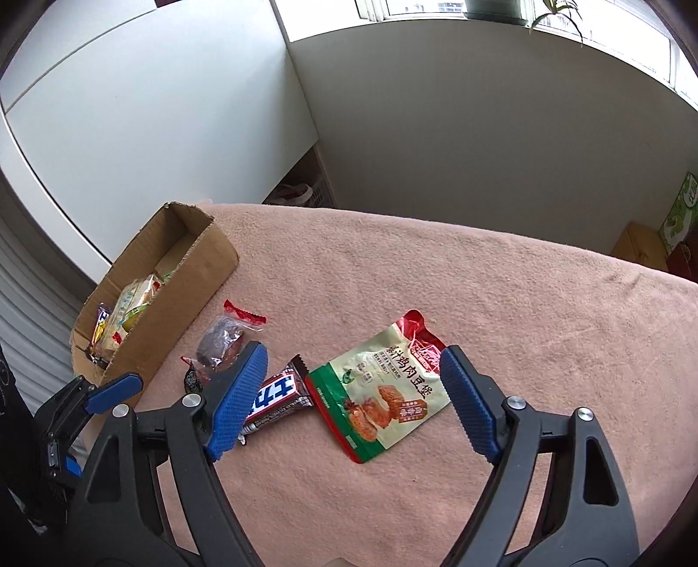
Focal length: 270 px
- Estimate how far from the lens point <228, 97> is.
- Looks like 420 mm.
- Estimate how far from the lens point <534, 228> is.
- Looks like 650 mm.
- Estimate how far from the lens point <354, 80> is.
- Looks like 533 mm.
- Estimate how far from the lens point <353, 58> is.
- Looks like 482 mm.
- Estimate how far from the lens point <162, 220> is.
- Looks like 321 mm.
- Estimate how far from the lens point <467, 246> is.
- Looks like 230 mm.
